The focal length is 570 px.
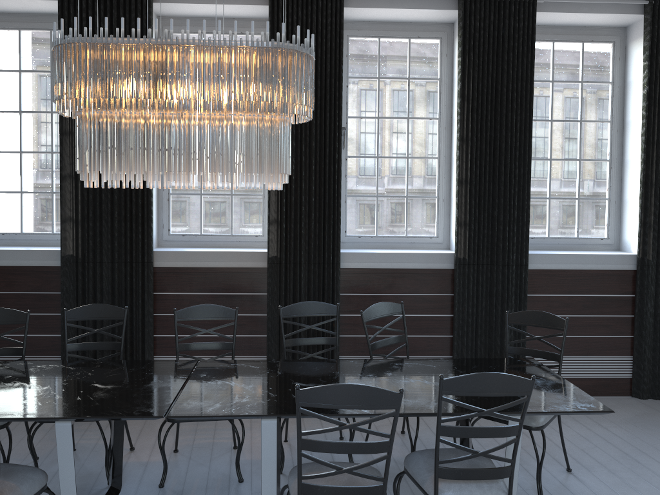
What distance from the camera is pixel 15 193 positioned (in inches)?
193

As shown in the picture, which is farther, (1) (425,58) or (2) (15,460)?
(1) (425,58)

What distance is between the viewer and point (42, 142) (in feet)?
16.2

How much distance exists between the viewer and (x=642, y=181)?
15.5 ft

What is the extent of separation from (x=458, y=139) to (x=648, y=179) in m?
1.62

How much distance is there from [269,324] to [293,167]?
1.29 metres

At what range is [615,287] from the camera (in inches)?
189

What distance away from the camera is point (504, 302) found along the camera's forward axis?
15.3 feet

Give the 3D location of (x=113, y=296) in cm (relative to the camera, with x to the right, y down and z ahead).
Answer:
(-175, 58, 460)

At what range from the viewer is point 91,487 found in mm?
3224

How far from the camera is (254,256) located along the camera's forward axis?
467 cm

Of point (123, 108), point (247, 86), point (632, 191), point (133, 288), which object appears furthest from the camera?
point (632, 191)

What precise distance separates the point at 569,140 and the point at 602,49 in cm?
85

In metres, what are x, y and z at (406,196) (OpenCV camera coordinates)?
(0.67, -0.25, 5.04)

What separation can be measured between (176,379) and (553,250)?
11.7ft

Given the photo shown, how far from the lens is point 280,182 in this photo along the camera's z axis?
9.33 feet

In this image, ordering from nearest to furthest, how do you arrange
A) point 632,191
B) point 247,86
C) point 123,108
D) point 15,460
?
point 247,86
point 123,108
point 15,460
point 632,191

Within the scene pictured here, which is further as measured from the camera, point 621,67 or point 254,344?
point 621,67

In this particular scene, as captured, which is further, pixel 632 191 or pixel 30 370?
pixel 632 191

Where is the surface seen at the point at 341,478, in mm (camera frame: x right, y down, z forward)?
(47, 1060, 2384)

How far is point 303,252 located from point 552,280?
82.5 inches

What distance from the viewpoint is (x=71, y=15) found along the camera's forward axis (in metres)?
4.45

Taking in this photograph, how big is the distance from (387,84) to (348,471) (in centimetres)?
360
